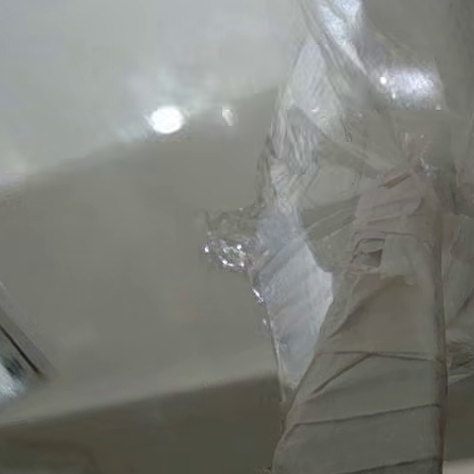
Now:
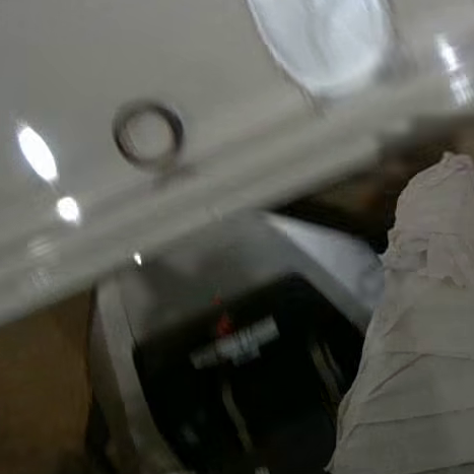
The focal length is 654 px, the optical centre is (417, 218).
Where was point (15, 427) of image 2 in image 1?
hidden
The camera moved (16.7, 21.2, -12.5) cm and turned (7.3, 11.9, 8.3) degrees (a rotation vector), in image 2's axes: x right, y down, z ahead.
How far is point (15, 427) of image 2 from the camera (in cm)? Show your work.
In image 1: hidden, so can't triangulate
Estimated depth ≈ 116.0 cm
